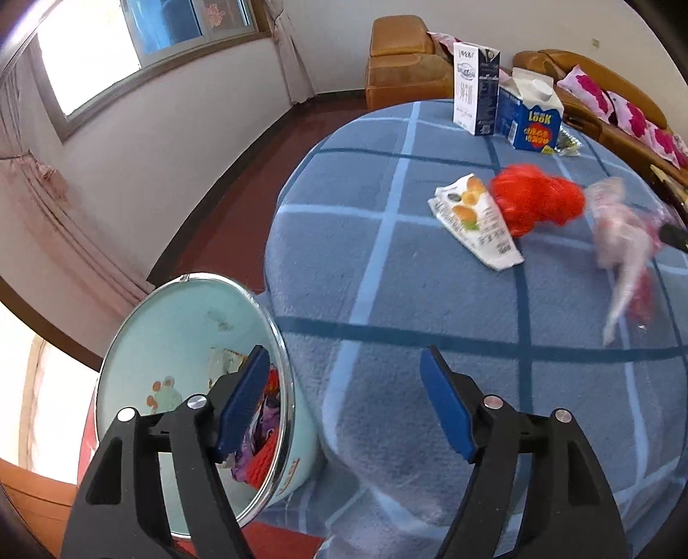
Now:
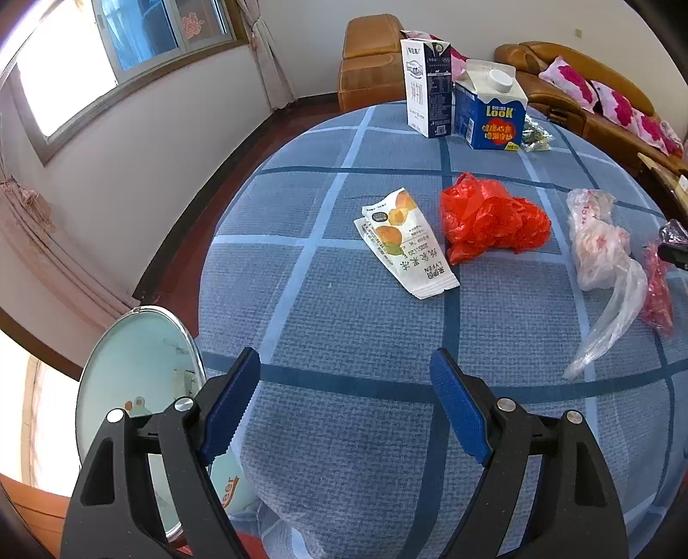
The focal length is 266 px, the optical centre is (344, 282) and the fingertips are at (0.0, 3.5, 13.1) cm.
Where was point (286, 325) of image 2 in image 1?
[378, 289]
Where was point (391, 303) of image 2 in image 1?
[471, 272]
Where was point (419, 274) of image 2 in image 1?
[492, 249]
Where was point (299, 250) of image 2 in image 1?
[377, 222]
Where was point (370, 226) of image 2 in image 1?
[444, 205]
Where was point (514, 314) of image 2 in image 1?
[568, 288]
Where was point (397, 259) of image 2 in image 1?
[474, 235]
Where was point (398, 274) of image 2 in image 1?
[476, 248]
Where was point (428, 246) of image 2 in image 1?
[498, 225]
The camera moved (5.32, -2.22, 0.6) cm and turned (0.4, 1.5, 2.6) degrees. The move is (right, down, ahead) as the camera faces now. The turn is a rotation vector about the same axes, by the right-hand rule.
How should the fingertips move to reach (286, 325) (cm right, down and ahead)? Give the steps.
Same point in image 1: (378, 289)
Lens distortion: small
Without the rotation = (378, 289) rotated by (-0.4, -1.5, -2.6) degrees = (371, 289)
Shift in x = 371 − 286 = 85 px
Pixels from centre = 371 − 344 = 27 px
Depth = (focal length × move right − pixels from centre × move ahead) / shift = (266 × 5.32 − 27 × 0.6) / 85 = (1415.12 − 16.2) / 85 = 1398.92 / 85 = 16.5 cm
Right of the camera = (x − centre x) × depth / focal length = (286 − 344) × 16.5 / 266 = -3.6 cm
Down from the camera = (y − centre y) × depth / focal length = (325 − 282) × 16.5 / 266 = 2.7 cm
Offset = (right, down, depth) − fingertips = (-3.6, 2.7, 16.5) − (0.0, 3.5, 13.1) = (-3.6, -0.8, 3.4) cm
Between the fingers? no
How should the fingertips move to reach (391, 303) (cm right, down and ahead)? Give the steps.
Same point in image 1: (471, 272)
Lens distortion: too large to triangulate
Estimated depth ≈ 16.3 cm
Right of the camera = (x − centre x) × depth / focal length = (391 − 344) × 16.3 / 266 = 2.9 cm
Down from the camera = (y − centre y) × depth / focal length = (303 − 282) × 16.3 / 266 = 1.3 cm
Offset = (right, down, depth) − fingertips = (2.9, 1.3, 16.3) − (0.0, 3.5, 13.1) = (2.9, -2.2, 3.2) cm
Between the fingers? no
